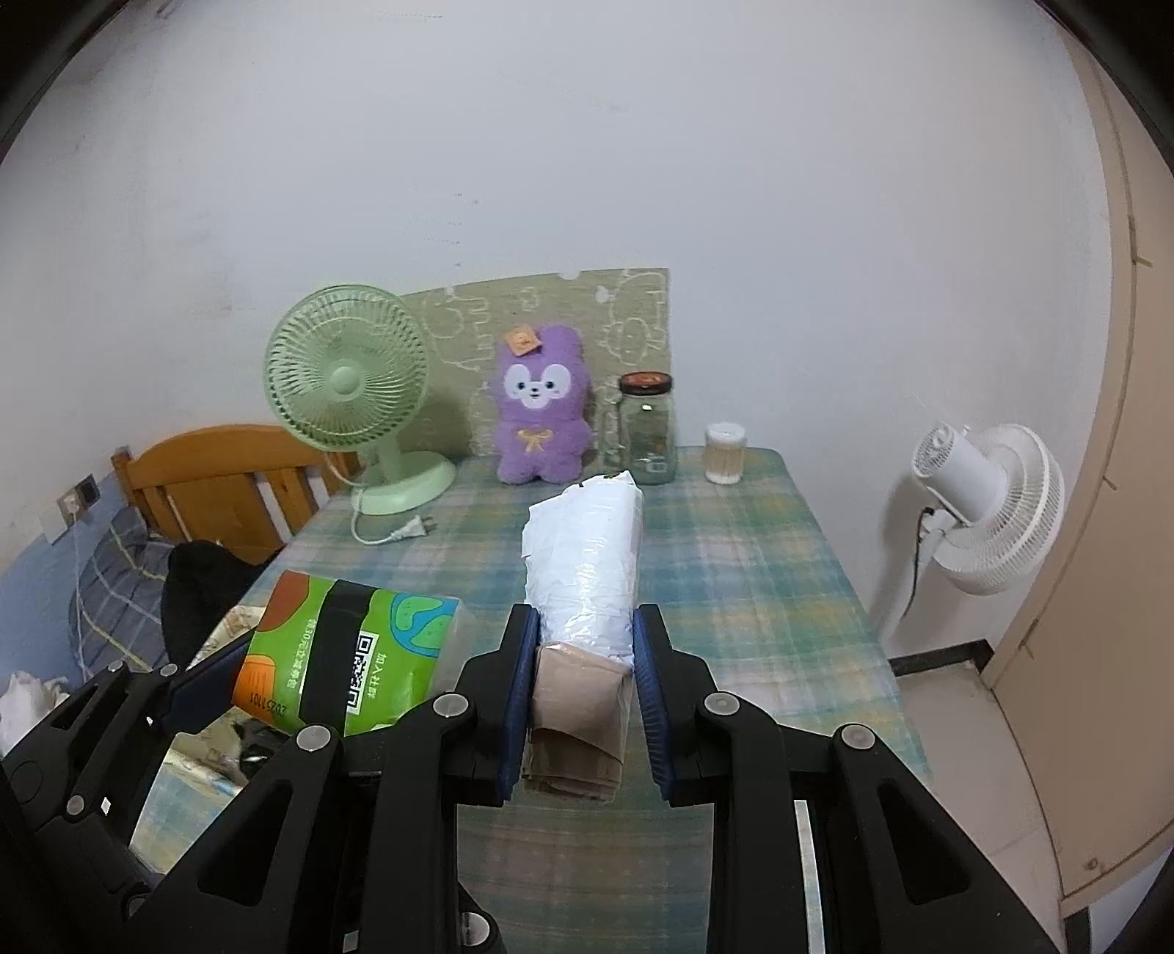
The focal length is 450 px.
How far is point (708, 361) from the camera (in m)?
0.64
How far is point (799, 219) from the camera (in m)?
0.50
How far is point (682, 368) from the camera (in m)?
0.65
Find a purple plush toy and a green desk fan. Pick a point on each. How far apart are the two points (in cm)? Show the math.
Purple plush toy: at (540, 389), depth ≈ 59.6 cm
Green desk fan: at (344, 356), depth ≈ 45.9 cm
Difference in the image plane ≈ 22.4 cm
Depth difference = 59.6 - 45.9 = 13.7 cm
Straight-line distance = sqrt(difference in the image plane^2 + depth difference^2) = sqrt(22.4^2 + 13.7^2) = 26.3 cm
